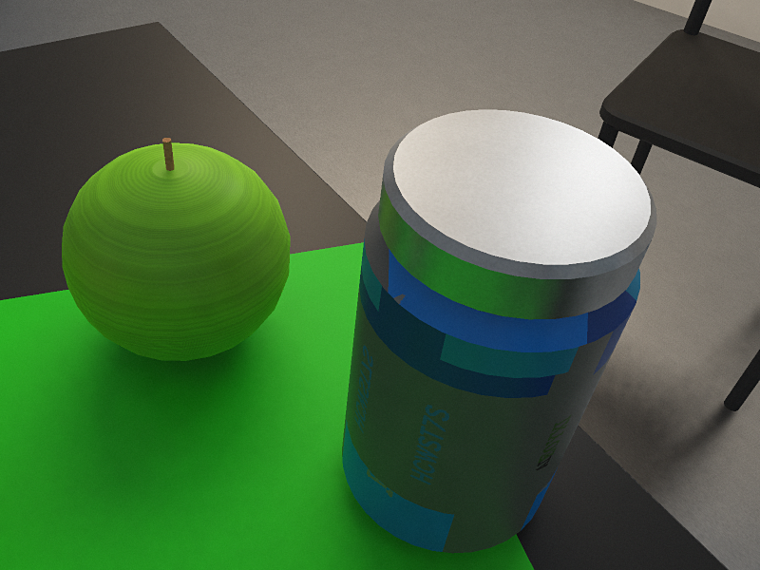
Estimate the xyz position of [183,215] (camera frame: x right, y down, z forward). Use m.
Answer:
(-0.057, -0.020, 0.215)

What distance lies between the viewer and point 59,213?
30.8 cm

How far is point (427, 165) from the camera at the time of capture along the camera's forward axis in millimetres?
159

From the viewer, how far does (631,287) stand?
16.3 centimetres

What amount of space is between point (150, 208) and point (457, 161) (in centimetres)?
9.9

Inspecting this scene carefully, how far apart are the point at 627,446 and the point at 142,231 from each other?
47.09 inches

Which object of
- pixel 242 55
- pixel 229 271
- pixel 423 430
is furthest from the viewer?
pixel 242 55

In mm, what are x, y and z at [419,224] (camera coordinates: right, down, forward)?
(8, -12, 145)

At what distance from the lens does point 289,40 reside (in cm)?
222.0

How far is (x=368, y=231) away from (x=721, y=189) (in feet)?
6.27

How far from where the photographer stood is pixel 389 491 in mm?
199

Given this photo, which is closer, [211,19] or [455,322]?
[455,322]

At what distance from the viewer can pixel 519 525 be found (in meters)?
0.21

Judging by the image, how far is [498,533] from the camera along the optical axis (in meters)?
0.21

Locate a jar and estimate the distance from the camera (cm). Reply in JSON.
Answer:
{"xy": [485, 319], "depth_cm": 15.0}

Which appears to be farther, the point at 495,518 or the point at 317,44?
the point at 317,44

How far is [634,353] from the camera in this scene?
1.42 metres

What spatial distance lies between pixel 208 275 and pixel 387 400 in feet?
0.24
